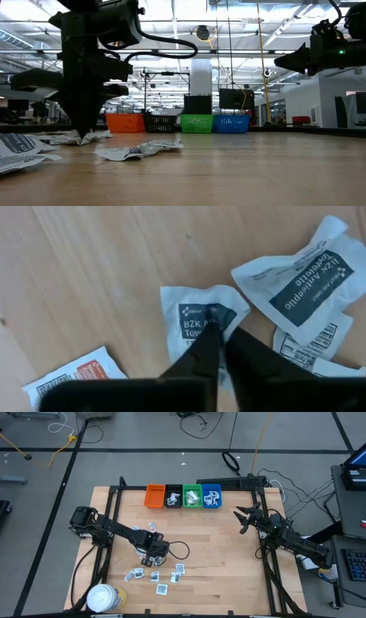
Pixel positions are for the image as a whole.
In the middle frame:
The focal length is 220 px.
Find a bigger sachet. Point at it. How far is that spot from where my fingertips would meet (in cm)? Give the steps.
Where the fingertips would meet: pixel (220, 330), depth ~ 11.0 cm
Bigger sachet: pixel (310, 280), depth ~ 10.2 cm
Forward = object depth - fingertip depth = 10.2 - 11.0 = -0.8 cm
Right of the fingertips ~ 4.1 cm
Down from the fingertips ~ -2.5 cm
Straight-line distance = sqrt(forward**2 + right**2 + down**2) = sqrt((-0.8)**2 + 4.1**2 + (-2.5)**2) = 4.9 cm
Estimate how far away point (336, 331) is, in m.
0.11
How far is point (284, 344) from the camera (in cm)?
10.9
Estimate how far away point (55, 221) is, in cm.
10.8
